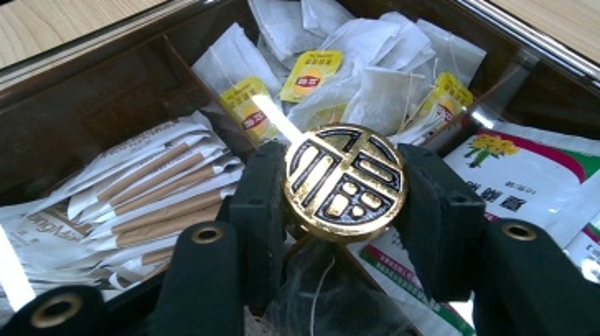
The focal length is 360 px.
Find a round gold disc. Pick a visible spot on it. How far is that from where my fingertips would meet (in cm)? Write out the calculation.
Where the fingertips would meet: pixel (337, 167), depth ~ 11.2 cm
Round gold disc: pixel (345, 186), depth ~ 9.2 cm
Forward = object depth - fingertip depth = 9.2 - 11.2 = -2.0 cm
Right of the fingertips ~ 0.0 cm
Down from the fingertips ~ 0.4 cm
Straight-line distance = sqrt(forward**2 + right**2 + down**2) = sqrt((-2.0)**2 + 0.0**2 + 0.4**2) = 2.0 cm
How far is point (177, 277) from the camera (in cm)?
5.6
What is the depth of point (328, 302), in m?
0.111
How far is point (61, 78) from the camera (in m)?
0.162
